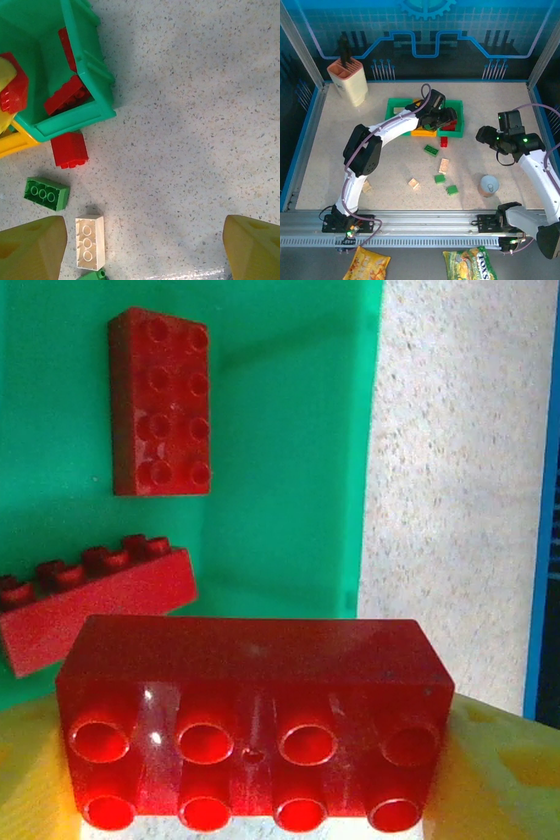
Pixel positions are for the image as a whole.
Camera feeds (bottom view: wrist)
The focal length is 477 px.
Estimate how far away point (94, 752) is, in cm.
7.2
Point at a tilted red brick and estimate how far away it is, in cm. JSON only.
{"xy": [93, 602], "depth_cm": 14.4}
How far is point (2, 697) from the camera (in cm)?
13.0
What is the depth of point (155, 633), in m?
0.081
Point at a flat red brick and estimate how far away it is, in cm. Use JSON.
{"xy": [160, 402], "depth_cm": 16.7}
